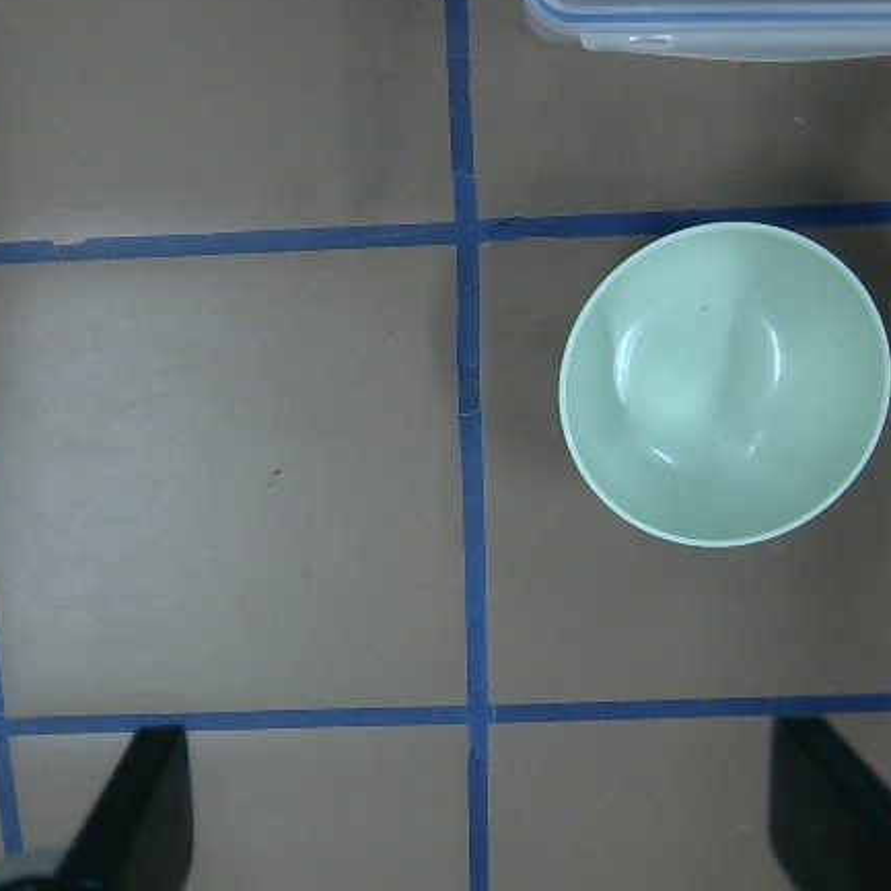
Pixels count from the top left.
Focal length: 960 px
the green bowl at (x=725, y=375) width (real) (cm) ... 13.3
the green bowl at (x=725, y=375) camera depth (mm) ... 441
